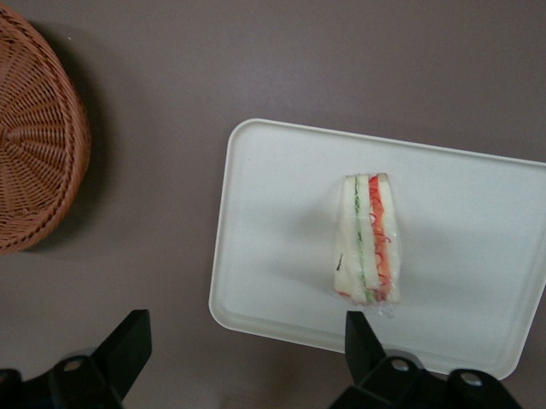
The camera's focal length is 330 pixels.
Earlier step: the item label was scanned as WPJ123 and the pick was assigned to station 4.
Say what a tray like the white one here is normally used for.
It is normally used for carrying or serving food and other items.
Camera-wise, the sandwich at (368,239) or the tray at (273,239), which is closer?
the sandwich
Compute the depth of the point at (499,97) in camera coordinates. Answer in inches. Round it. Spell it out.
fourteen inches
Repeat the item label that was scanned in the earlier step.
The scanned item label was WPJ123.
I'd like to know the distance between the sandwich at (368,239) and the point at (387,56). Answer in inches. Round it. Spell it out.
eight inches
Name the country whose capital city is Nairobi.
Nairobi is the capital of Kenya.
What's the camera depth reading for the point at (441,273), in inches? Round it. Spell it out.
fifteen inches
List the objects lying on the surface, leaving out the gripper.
Wicker basket, white tray, wrapped sandwich.
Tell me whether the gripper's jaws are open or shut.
The gripper's jaws are open.
